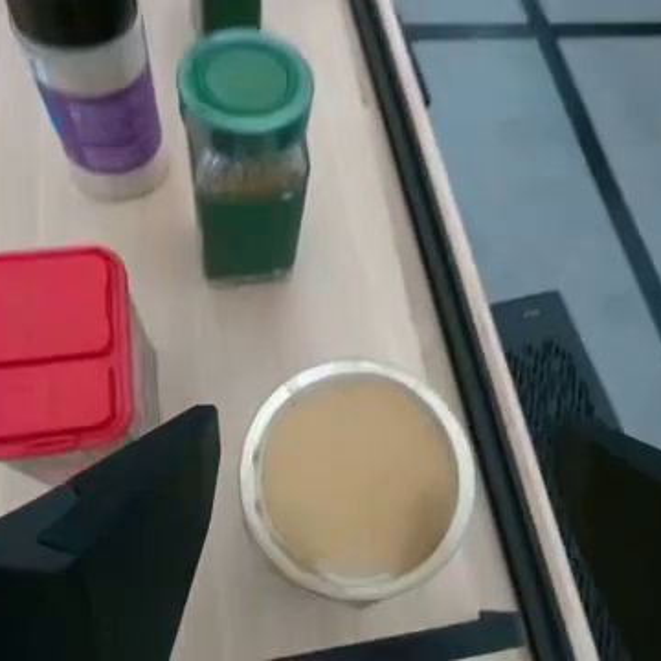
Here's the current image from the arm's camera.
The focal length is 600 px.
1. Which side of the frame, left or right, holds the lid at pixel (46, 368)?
left
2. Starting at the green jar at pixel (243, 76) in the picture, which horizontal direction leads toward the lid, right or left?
left
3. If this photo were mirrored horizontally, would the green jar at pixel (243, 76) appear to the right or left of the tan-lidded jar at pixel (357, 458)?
right
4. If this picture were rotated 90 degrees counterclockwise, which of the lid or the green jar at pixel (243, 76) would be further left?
the green jar
